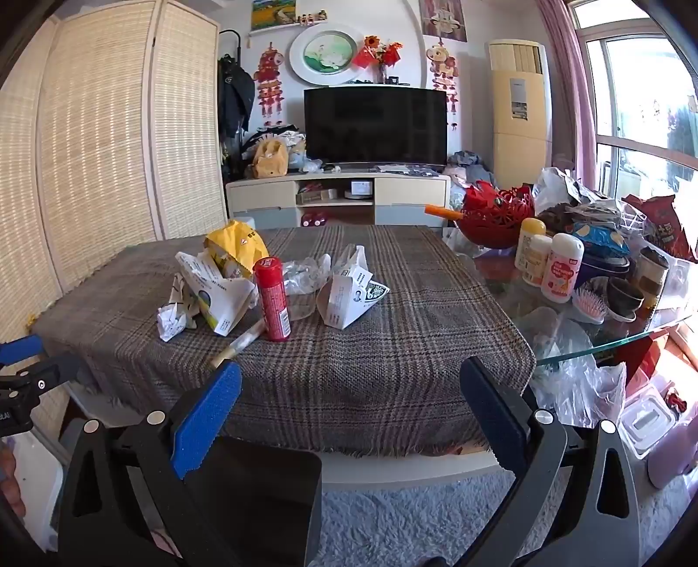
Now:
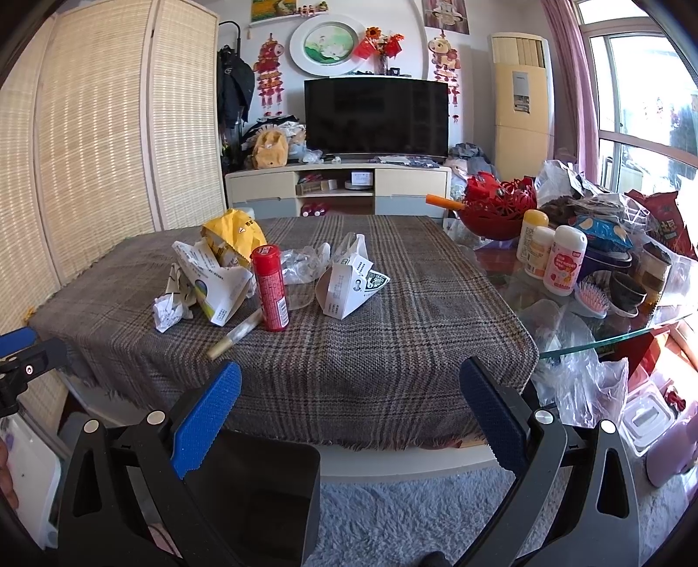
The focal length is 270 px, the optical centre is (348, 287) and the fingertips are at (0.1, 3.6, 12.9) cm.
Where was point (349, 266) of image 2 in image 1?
[349, 278]
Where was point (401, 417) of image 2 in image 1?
[401, 424]
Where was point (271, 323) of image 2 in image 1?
[273, 334]
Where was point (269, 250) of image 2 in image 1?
[271, 262]
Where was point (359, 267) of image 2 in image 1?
[359, 278]
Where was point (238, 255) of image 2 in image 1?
[240, 267]
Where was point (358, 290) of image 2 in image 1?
[358, 300]
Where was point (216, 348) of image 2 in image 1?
[220, 357]
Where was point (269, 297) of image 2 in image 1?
[271, 309]
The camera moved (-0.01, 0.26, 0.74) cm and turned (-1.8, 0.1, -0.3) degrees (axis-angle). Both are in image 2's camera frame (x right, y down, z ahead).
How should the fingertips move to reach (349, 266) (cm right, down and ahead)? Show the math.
In image 1: (349, 278)
Lens distortion: small
Corrected for the turn = (349, 278) rotated by (1.8, -0.1, 0.3) degrees = (349, 270)
Disparity in y = 270 - 266 = 4 px, too small to triangulate
Depth by eye ~ 29.0 cm
Right of the camera = (x - centre x) * depth / focal length = (349 - 348) * 29.0 / 270 = 0.1 cm
Down from the camera = (y - centre y) * depth / focal length = (266 - 287) * 29.0 / 270 = -2.3 cm
From the fingertips = (right, down, depth) - fingertips = (0.1, -2.3, 29.0) - (0.1, 3.6, 12.9) = (0.0, -5.9, 16.1) cm
Between the fingers? no
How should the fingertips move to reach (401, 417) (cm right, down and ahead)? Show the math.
In image 1: (401, 424)
Lens distortion: too large to triangulate
Depth by eye ~ 27.3 cm
Right of the camera ~ 5.9 cm
Down from the camera ~ 14.6 cm
From the fingertips = (right, down, depth) - fingertips = (5.9, 14.6, 27.3) - (0.1, 3.6, 12.9) = (5.8, 11.0, 14.4) cm
Between the fingers? no
